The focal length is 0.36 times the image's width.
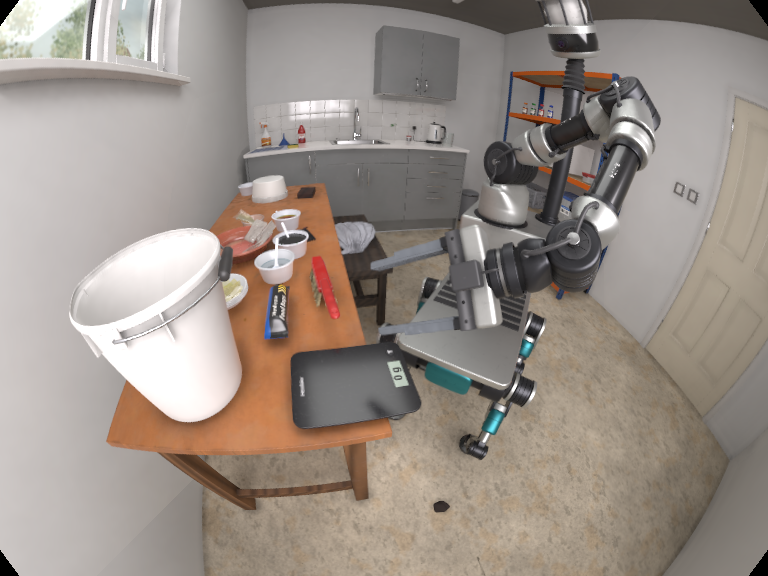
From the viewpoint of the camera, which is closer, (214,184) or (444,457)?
(444,457)

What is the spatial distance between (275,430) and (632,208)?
2519mm

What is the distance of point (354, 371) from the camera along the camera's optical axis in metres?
0.499

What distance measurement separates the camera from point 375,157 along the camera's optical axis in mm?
2341

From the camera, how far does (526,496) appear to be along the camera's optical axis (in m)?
0.834

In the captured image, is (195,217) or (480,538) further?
(195,217)

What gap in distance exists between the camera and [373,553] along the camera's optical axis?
68.2cm

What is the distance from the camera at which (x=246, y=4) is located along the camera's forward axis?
1.424 metres

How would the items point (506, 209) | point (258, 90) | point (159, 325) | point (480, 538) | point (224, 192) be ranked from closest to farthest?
point (159, 325) < point (506, 209) < point (480, 538) < point (224, 192) < point (258, 90)

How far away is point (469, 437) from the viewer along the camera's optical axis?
1026 millimetres

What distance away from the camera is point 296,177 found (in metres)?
2.267

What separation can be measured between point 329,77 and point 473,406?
10.044 ft

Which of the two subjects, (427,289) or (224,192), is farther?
(224,192)

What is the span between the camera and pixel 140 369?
0.266 meters

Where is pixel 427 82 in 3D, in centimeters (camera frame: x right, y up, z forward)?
(42.7, 201.8, 221.5)

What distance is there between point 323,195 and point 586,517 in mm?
2066

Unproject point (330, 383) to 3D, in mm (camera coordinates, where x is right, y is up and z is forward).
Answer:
(-95, -169, 471)

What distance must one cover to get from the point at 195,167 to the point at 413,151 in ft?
6.142

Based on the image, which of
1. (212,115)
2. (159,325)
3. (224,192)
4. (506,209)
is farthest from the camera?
(224,192)

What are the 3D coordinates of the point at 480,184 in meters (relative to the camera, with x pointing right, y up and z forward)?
(1.269, 1.361, 3.366)

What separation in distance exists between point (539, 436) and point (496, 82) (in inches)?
142.18

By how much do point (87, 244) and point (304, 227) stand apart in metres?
0.795

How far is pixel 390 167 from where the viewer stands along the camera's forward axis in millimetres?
2429
